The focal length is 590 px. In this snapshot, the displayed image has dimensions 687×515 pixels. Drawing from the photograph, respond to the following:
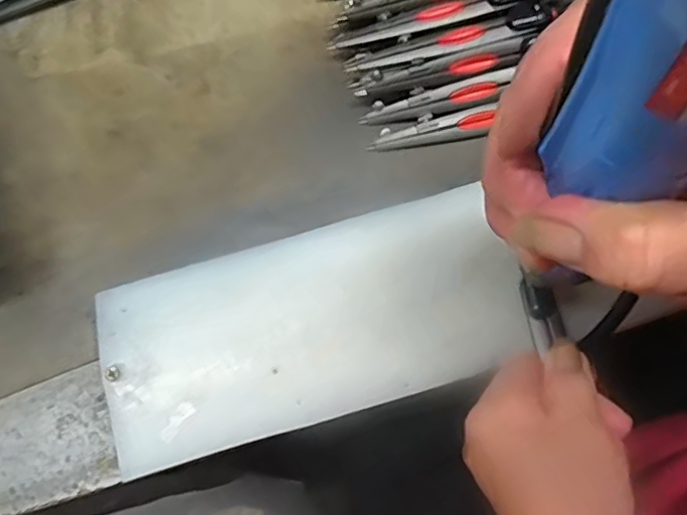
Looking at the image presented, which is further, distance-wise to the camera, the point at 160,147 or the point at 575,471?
the point at 160,147

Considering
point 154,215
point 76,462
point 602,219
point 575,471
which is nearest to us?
point 602,219

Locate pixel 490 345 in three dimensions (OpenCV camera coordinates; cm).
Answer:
(7.1, 4.3, 28.9)

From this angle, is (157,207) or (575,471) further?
(157,207)

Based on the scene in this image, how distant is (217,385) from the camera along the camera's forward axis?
0.289 metres

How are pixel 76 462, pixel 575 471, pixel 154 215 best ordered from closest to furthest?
pixel 575 471, pixel 76 462, pixel 154 215

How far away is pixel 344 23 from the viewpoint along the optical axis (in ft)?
1.094

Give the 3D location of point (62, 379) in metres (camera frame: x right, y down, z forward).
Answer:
(-0.141, 0.061, 0.299)

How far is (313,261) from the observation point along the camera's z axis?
30.4 cm

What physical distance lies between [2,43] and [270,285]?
22.2 cm

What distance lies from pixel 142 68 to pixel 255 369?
190 millimetres

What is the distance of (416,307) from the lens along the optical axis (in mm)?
296

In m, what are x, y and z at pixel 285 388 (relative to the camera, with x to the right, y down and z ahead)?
(-0.028, 0.064, 0.288)

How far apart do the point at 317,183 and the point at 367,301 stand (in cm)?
7.1

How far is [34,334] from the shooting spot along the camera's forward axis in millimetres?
304

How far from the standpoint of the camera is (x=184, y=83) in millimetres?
343

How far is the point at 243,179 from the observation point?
32.2cm

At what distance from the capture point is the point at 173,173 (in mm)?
326

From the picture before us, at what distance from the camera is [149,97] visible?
34.2 centimetres

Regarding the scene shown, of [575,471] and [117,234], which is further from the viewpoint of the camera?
[117,234]

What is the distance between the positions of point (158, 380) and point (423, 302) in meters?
0.136

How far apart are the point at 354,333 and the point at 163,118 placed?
0.165 metres

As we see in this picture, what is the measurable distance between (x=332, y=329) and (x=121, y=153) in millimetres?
155
